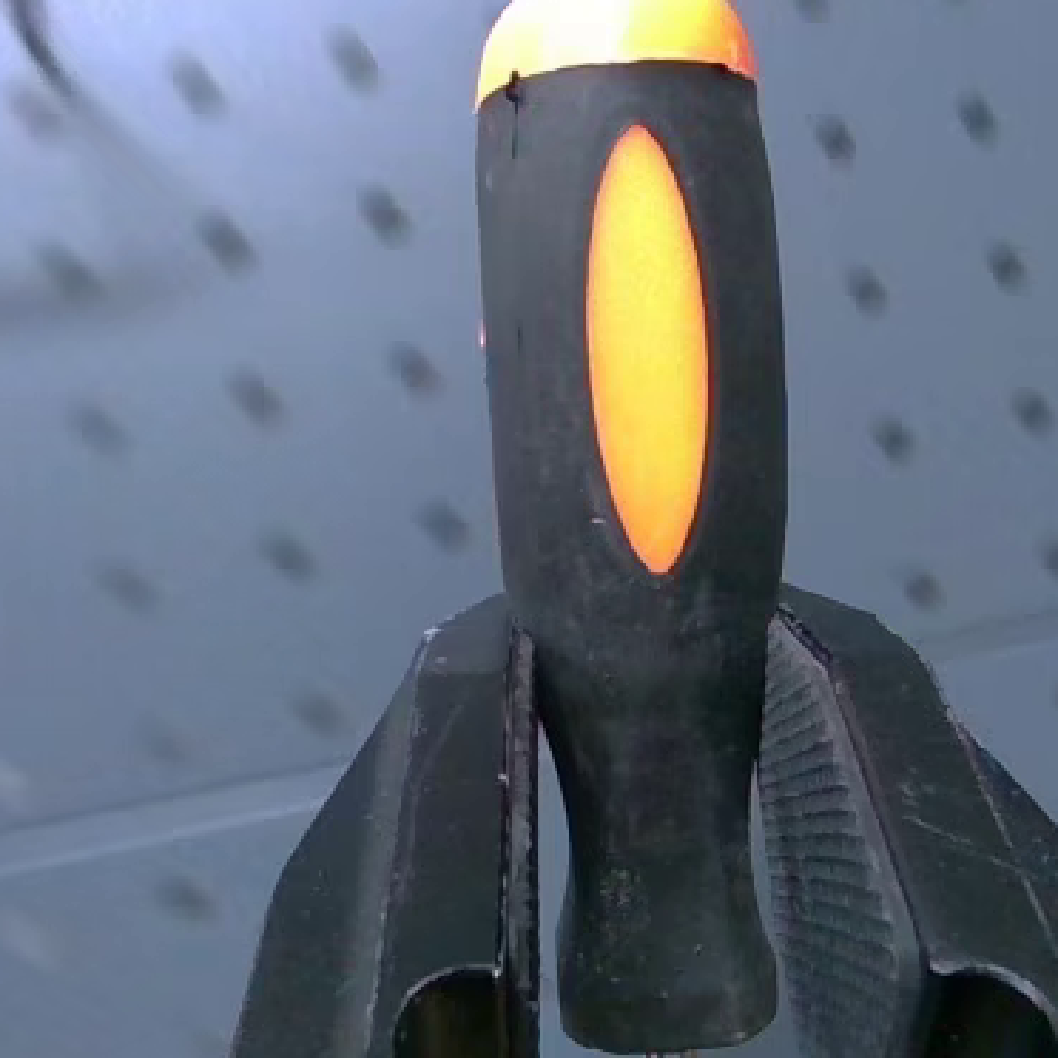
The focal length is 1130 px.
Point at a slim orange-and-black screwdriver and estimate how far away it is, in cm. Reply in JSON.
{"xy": [624, 183], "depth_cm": 8.4}
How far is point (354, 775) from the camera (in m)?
0.076
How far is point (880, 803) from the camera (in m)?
0.068
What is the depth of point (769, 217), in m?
0.090
